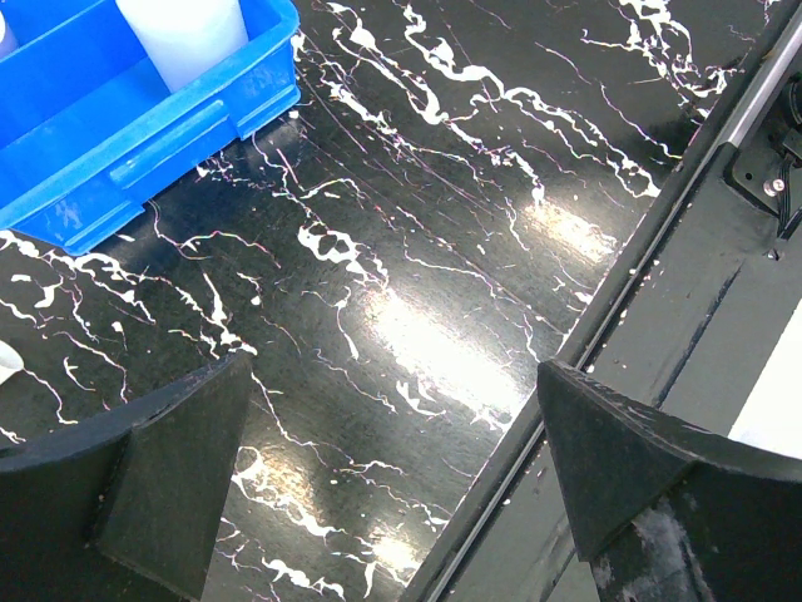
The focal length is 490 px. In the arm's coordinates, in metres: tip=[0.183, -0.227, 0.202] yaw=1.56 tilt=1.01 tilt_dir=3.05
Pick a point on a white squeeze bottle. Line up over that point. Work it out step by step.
White squeeze bottle: pixel (188, 36)
Where the gripper would land: (360, 370)
Gap right in the image ≈ -0.103 m
Gap up in the image ≈ 0.176 m
Image right, in the arm's axes = (cos(yaw), sin(yaw)) = (cos(1.56), sin(1.56)) = (0.011, 1.000)
Image up, in the arm's axes = (-sin(yaw), cos(yaw)) = (-1.000, 0.011)
Move = gap right × image right + gap up × image up = -0.103 × (0.011, 1.000) + 0.176 × (-1.000, 0.011) = (-0.177, -0.101) m
Goal = tip + move = (0.183, -0.227) + (-0.177, -0.101) = (0.006, -0.328) m
Distance to move = √((-0.177)² + (-0.101)²) = 0.204 m
Already lined up (within 0.02 m)? 0.204 ≥ 0.02, so no
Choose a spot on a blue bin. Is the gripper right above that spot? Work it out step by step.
Blue bin: pixel (109, 105)
Where the gripper would land: (360, 370)
Gap right in the image ≈ -0.177 m
Gap up in the image ≈ 0.176 m
Image right, in the arm's axes = (cos(yaw), sin(yaw)) = (cos(1.56), sin(1.56)) = (0.011, 1.000)
Image up, in the arm's axes = (-sin(yaw), cos(yaw)) = (-1.000, 0.011)
Move = gap right × image right + gap up × image up = -0.177 × (0.011, 1.000) + 0.176 × (-1.000, 0.011) = (-0.178, -0.175) m
Goal = tip + move = (0.183, -0.227) + (-0.178, -0.175) = (0.005, -0.402) m
Distance to move = √((-0.178)² + (-0.175)²) = 0.250 m
Lined up (within 0.02 m)? 0.250 ≥ 0.02, so no
